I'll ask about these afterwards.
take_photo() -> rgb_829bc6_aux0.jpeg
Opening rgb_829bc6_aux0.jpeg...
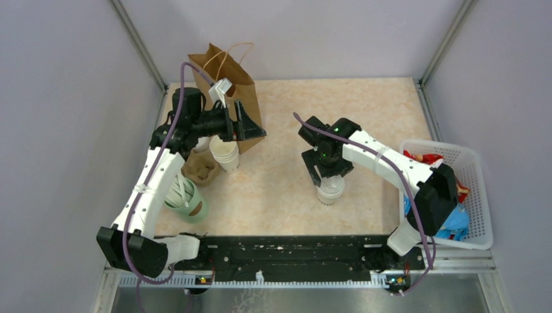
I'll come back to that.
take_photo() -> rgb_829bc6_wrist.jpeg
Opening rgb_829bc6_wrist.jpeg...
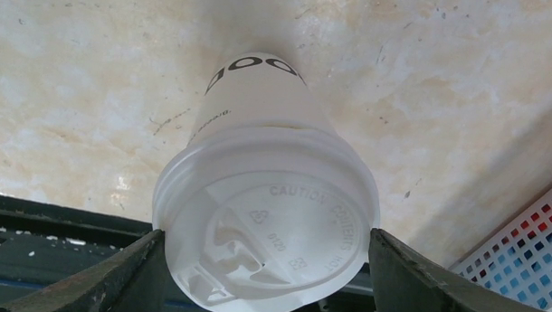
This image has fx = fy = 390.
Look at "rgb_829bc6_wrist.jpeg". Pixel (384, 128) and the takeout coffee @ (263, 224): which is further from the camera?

pixel (384, 128)

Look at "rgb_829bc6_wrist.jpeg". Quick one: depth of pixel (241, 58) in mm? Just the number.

235

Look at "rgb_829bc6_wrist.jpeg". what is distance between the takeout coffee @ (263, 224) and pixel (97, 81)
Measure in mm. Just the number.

170

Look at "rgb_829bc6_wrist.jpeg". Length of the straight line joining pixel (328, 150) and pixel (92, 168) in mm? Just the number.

210

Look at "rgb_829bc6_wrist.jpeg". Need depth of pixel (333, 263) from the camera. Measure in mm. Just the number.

138

